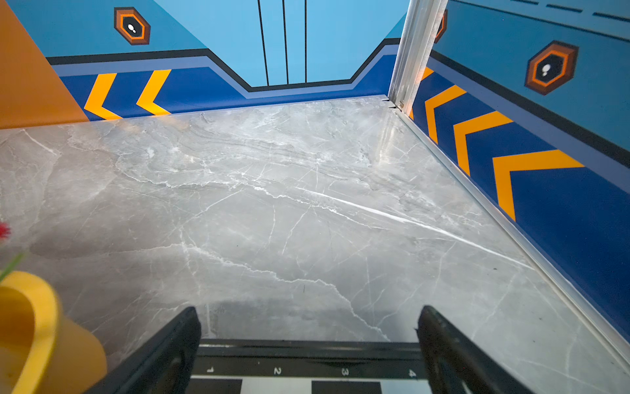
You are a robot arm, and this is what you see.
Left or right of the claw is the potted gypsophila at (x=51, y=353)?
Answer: left
